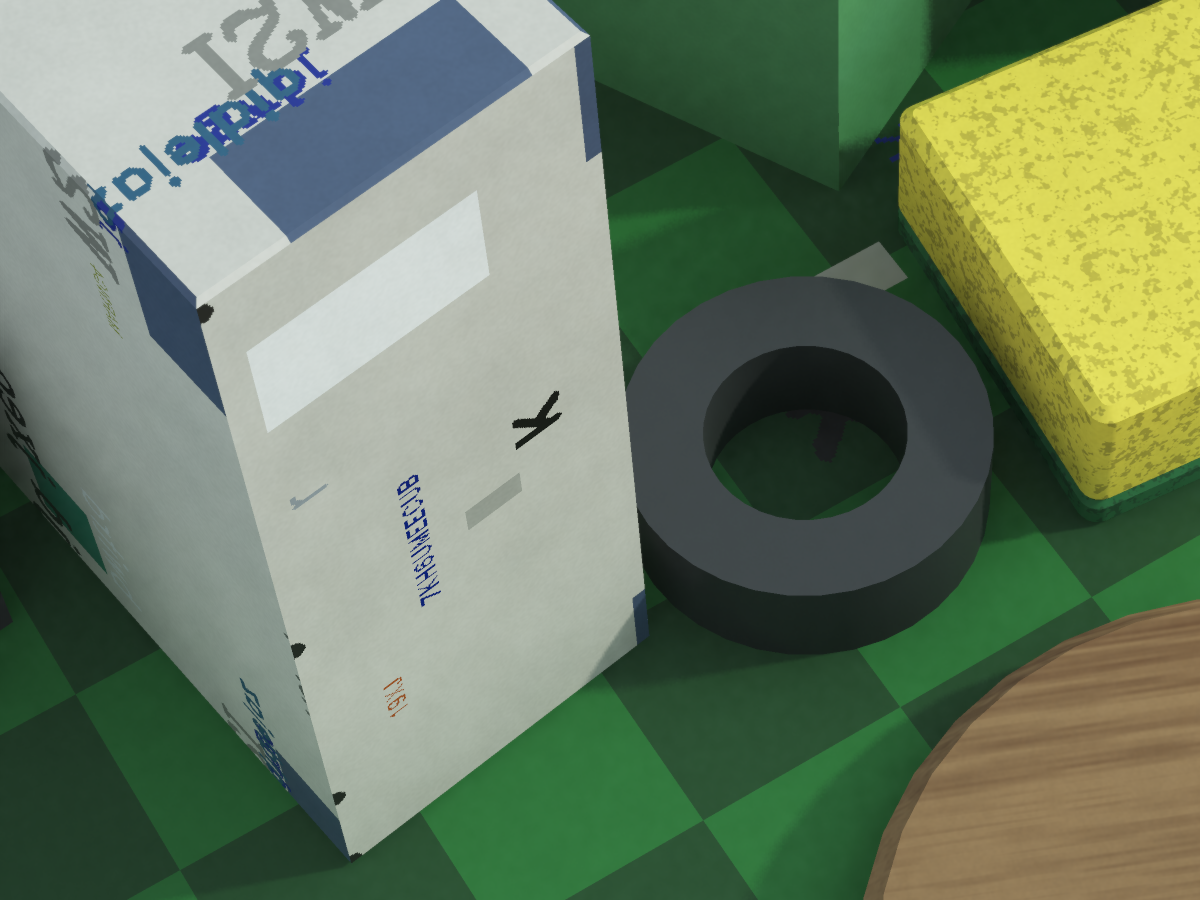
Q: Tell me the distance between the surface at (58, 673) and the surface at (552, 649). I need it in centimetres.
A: around 8.2 centimetres
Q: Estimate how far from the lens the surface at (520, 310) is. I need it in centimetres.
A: around 46.4 centimetres
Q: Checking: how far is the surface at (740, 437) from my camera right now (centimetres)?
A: around 57.9 centimetres
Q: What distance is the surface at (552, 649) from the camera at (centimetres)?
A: around 54.0 centimetres
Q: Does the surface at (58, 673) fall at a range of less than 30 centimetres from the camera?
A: no
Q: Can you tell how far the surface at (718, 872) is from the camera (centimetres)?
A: around 53.9 centimetres
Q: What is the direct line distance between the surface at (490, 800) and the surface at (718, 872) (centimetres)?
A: around 3.7 centimetres
